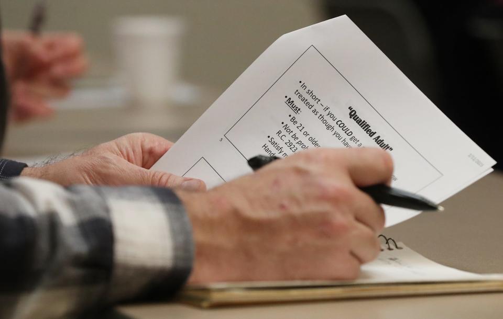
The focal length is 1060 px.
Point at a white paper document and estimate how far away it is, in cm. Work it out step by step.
Pixel: (330, 115)
Edge pixels: (209, 107), (492, 159)
Apparent span = √((492 - 209)² + (159 - 107)²) = 288 px
Actual span ≈ 20.4 cm
Depth = focal length × actual span / apparent span = 1060 × 20.4 / 288 = 75.1 cm
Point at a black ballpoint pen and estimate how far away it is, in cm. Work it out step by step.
Pixel: (372, 191)
Edge pixels: (248, 160), (443, 208)
Apparent span = √((443 - 248)² + (208 - 160)²) = 201 px
Actual span ≈ 13.0 cm
Depth = focal length × actual span / apparent span = 1060 × 13.0 / 201 = 68.6 cm
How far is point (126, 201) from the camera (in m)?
0.646
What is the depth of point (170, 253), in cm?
63.4
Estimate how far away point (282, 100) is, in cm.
77.2
